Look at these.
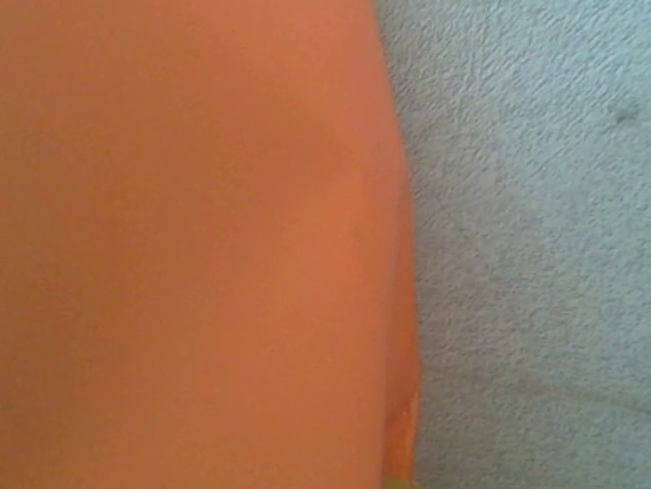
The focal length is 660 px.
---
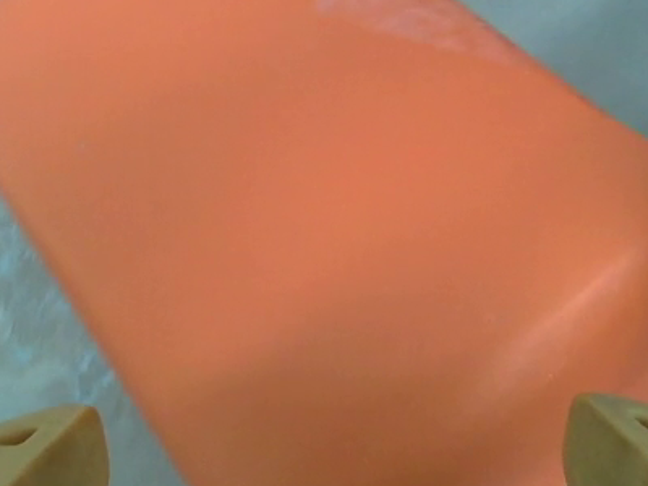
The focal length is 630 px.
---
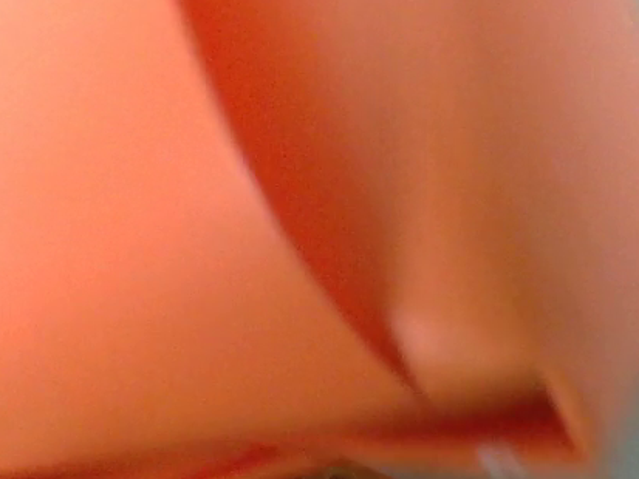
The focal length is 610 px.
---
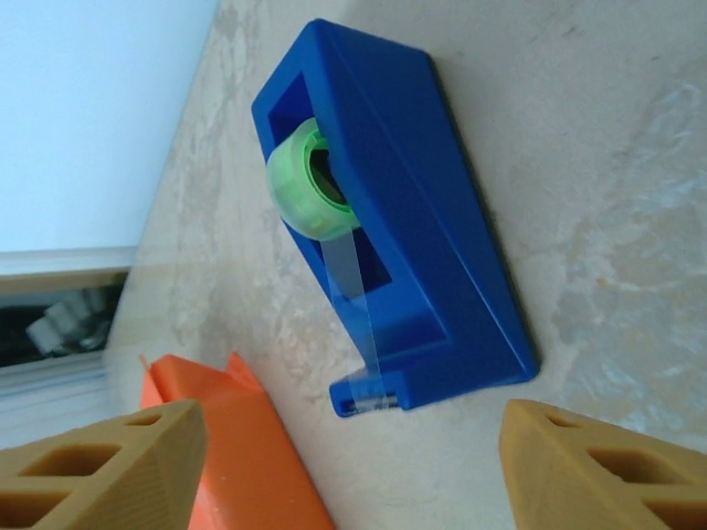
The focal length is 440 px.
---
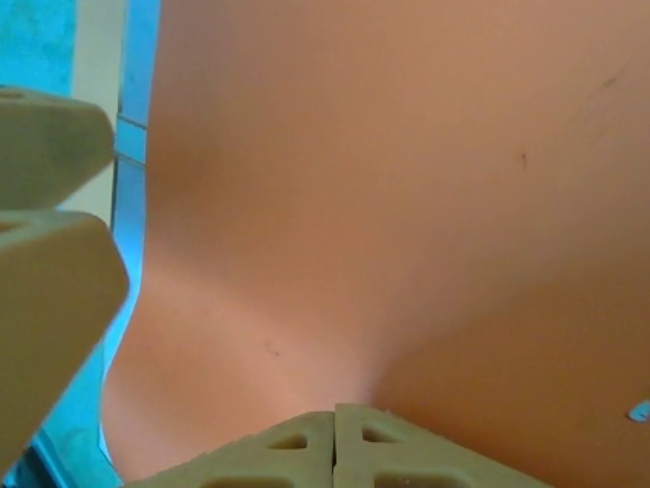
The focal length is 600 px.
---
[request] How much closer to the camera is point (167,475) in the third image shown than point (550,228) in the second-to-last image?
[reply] 9.9 cm
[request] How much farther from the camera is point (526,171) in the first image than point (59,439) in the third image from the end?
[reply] 2.1 cm
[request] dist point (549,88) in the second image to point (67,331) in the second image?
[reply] Approx. 19.8 cm
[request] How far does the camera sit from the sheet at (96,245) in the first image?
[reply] Approx. 5.6 cm
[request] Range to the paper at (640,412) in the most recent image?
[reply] Approx. 6.5 cm
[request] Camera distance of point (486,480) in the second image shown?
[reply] Approx. 15.7 cm
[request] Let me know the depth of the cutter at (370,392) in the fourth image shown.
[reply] Approx. 14.8 cm
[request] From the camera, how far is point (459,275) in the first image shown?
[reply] Approx. 8.7 cm
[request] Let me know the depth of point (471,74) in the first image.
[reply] Approx. 8.4 cm
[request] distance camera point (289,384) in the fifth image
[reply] Approx. 10.5 cm
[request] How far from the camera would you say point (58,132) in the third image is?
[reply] Approx. 5.2 cm
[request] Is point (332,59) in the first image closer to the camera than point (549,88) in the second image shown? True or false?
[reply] True
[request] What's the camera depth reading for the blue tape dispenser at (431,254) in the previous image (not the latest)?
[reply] Approx. 15.6 cm
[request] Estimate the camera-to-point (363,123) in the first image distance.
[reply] Approx. 7.2 cm
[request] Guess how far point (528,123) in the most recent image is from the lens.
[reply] Approx. 6.9 cm
